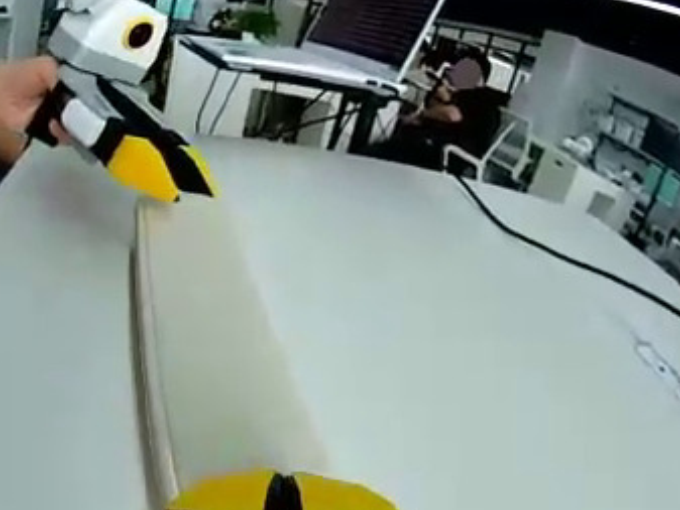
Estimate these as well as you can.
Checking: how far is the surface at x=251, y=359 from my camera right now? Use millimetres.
168
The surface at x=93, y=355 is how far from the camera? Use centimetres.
17.1
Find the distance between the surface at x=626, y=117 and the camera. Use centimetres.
380.6
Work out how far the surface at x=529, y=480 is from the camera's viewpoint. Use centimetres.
18.5
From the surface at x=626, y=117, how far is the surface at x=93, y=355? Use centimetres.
519.6
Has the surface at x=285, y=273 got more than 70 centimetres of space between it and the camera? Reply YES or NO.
NO.
